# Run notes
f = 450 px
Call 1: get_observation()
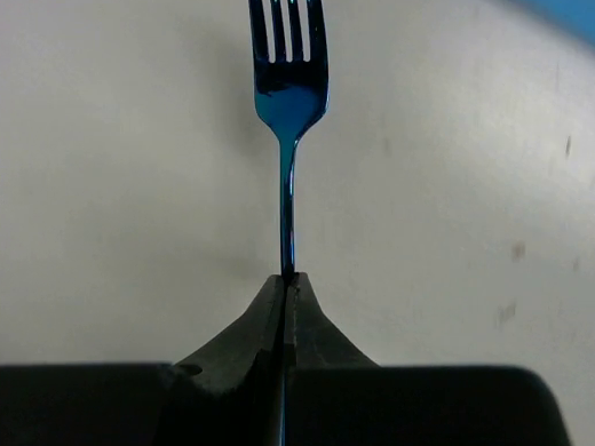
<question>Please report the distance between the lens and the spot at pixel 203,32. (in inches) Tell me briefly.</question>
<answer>The depth of the spot at pixel 203,32 is 7.5 inches.</answer>
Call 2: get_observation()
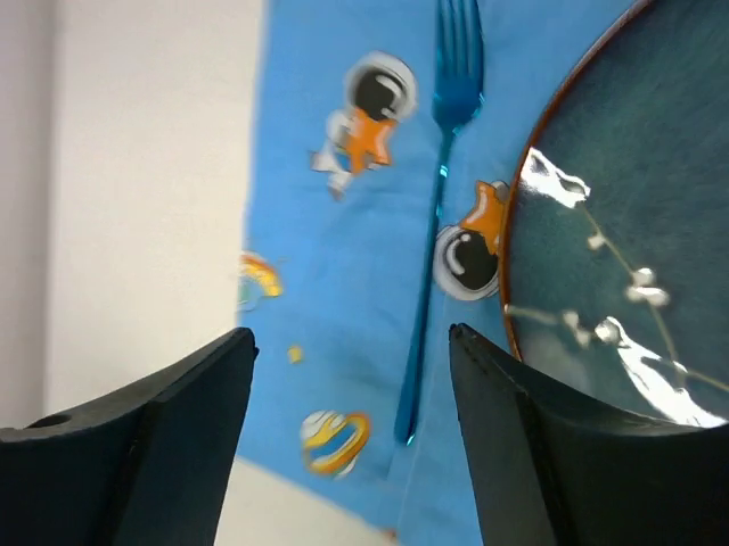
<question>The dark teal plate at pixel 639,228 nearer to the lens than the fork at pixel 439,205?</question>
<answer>yes</answer>
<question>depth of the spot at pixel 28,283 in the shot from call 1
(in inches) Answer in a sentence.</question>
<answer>The spot at pixel 28,283 in the shot from call 1 is at a depth of 8.3 inches.</answer>
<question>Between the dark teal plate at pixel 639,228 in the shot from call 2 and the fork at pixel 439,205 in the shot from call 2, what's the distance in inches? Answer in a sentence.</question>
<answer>Measured in 3D, the distance from the dark teal plate at pixel 639,228 in the shot from call 2 to the fork at pixel 439,205 in the shot from call 2 is 3.3 inches.</answer>
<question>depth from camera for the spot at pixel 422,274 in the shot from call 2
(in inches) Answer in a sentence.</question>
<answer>The camera sees the spot at pixel 422,274 in the shot from call 2 at a depth of 8.7 inches.</answer>
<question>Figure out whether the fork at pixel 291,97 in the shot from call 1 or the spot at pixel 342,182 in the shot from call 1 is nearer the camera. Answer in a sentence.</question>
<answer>Weighing the spot at pixel 342,182 in the shot from call 1 against the fork at pixel 291,97 in the shot from call 1 for camera distance, the nearer is the fork at pixel 291,97 in the shot from call 1.</answer>
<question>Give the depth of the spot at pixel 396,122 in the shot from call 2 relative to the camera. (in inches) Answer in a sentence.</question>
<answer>Measured from the camera, the spot at pixel 396,122 in the shot from call 2 is 8.9 inches away.</answer>
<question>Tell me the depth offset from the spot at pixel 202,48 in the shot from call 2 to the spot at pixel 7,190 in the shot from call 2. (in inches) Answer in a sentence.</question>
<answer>The depth gap between the spot at pixel 202,48 in the shot from call 2 and the farther spot at pixel 7,190 in the shot from call 2 is 4.0 inches.</answer>
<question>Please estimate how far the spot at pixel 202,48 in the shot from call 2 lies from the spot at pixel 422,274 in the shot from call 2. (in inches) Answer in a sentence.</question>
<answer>The distance of the spot at pixel 202,48 in the shot from call 2 from the spot at pixel 422,274 in the shot from call 2 is about 8.7 inches.</answer>
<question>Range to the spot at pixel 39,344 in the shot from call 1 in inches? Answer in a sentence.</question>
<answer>From where the picture was taken, the spot at pixel 39,344 in the shot from call 1 is about 8.4 inches away.</answer>
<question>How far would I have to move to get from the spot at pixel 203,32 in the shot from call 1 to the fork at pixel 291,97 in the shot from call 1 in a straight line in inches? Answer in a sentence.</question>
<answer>Between the spot at pixel 203,32 in the shot from call 1 and the fork at pixel 291,97 in the shot from call 1, the distance is 2.9 inches.</answer>
